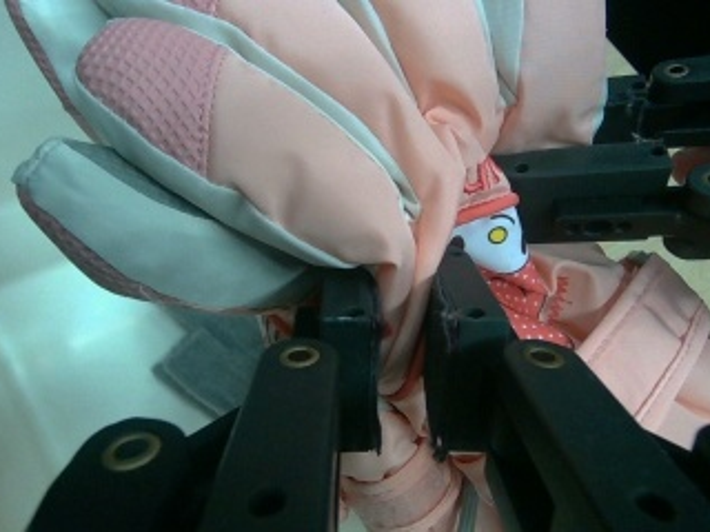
In this image, the depth of the surface at x=227, y=158 is roughly 3 in.
The surface at x=413, y=446 is at a depth of 4 in.
Depth-wise, of the surface at x=34, y=440 and the surface at x=187, y=202, the nearer is the surface at x=187, y=202.
The surface at x=478, y=340 sits 3 in from the camera.
